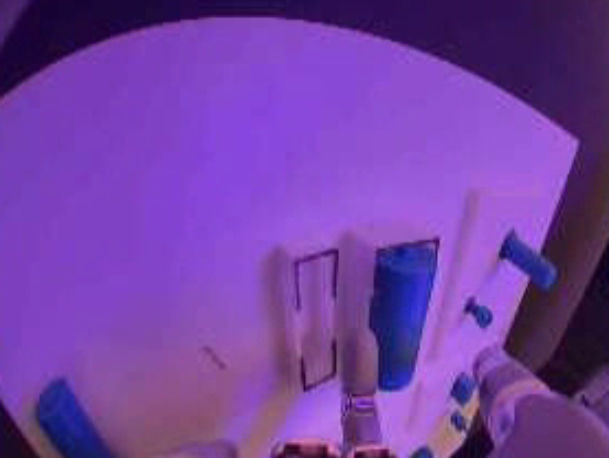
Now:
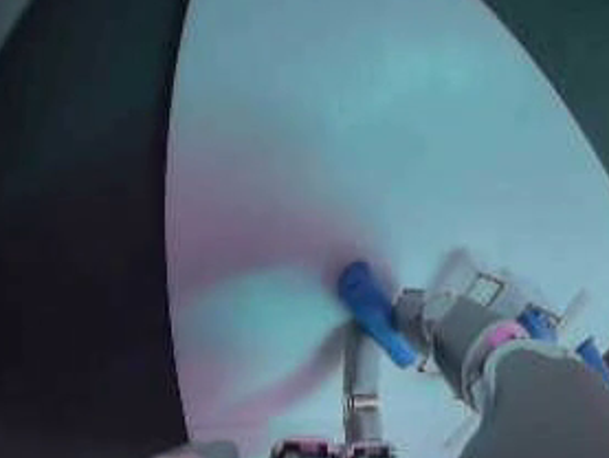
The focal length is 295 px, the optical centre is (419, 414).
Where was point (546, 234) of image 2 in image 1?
[376, 170]
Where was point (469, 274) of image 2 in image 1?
[294, 276]
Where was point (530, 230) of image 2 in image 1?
[352, 179]
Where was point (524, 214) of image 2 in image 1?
[331, 171]
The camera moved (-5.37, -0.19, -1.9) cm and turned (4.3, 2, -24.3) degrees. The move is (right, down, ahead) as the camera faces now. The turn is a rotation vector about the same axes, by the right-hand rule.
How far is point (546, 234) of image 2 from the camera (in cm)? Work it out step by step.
Same point in image 1: (376, 170)
Lens distortion: too large to triangulate
Estimated depth ≈ 13.5 cm
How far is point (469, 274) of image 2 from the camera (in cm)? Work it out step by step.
Same point in image 1: (294, 276)
Lens distortion: too large to triangulate
Estimated depth ≈ 12.4 cm
